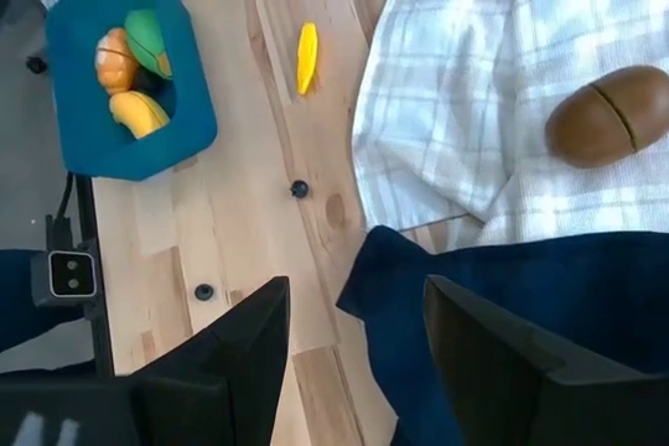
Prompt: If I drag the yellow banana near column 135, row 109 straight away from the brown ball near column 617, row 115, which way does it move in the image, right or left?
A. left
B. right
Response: A

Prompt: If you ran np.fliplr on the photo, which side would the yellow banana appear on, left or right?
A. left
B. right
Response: B

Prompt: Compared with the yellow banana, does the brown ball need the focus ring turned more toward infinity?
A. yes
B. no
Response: B

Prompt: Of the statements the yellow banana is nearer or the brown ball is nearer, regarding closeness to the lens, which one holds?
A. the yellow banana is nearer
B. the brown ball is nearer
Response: B

